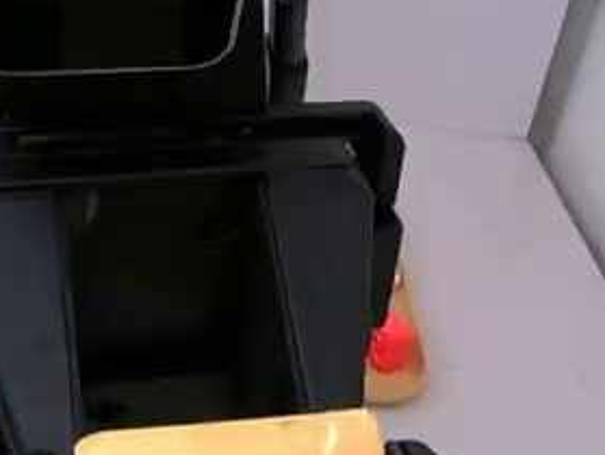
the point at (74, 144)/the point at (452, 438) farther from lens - The point at (452, 438)
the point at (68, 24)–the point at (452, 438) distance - 489 millimeters
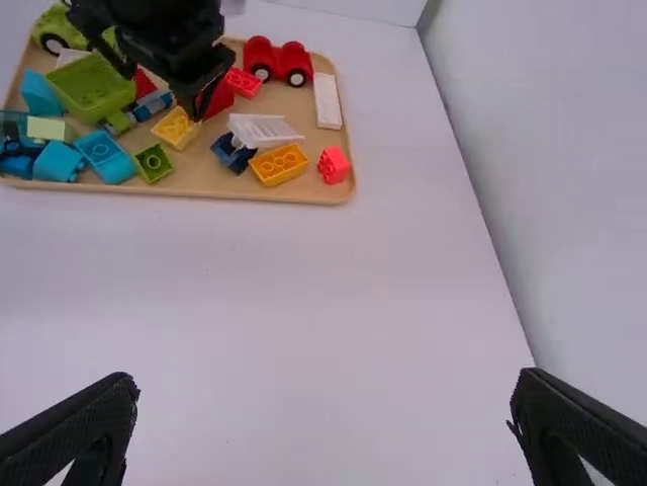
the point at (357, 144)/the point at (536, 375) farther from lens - The point at (357, 144)
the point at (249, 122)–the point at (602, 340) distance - 427 millimeters
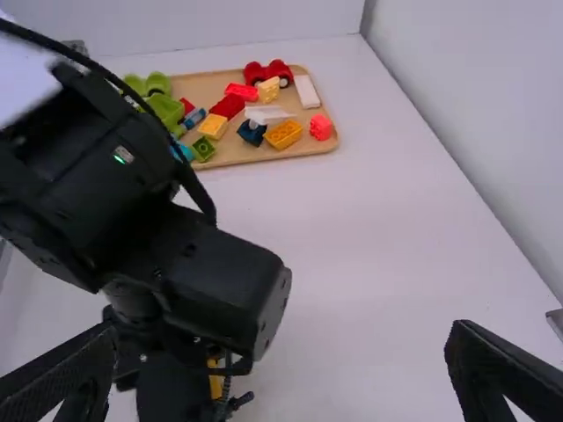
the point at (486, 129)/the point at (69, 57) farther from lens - The point at (486, 129)
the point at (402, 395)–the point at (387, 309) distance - 94 millimeters
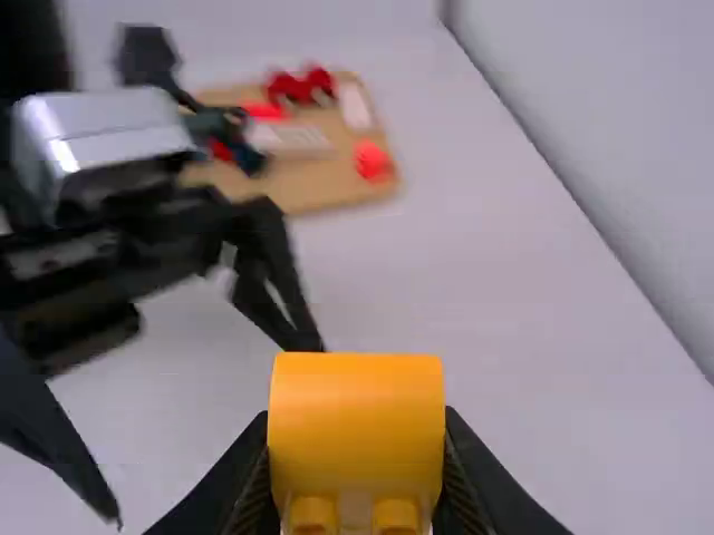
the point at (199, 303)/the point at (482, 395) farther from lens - The point at (199, 303)
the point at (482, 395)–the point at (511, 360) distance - 42 millimeters
